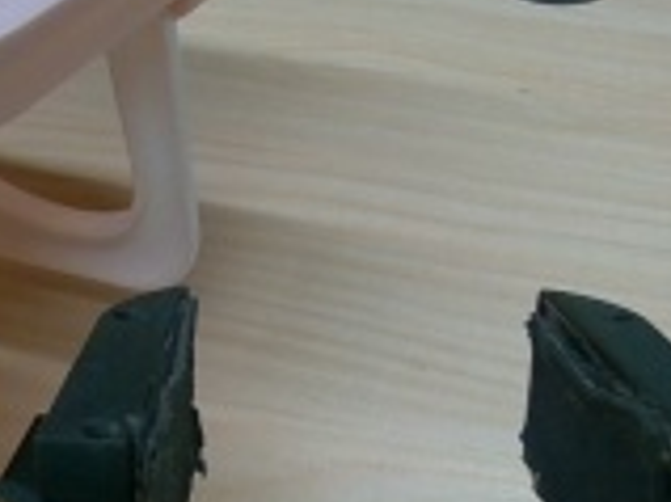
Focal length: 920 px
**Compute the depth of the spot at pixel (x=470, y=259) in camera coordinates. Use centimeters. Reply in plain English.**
The spot at pixel (x=470, y=259) sits 26.7 centimeters from the camera.

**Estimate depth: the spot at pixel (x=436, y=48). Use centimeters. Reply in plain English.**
From where the picture was taken, the spot at pixel (x=436, y=48) is about 35.0 centimeters away.

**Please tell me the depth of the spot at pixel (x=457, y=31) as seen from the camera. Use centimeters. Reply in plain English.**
Seen from the camera, the spot at pixel (x=457, y=31) lies at a depth of 35.8 centimeters.

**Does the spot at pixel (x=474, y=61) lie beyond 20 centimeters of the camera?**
yes

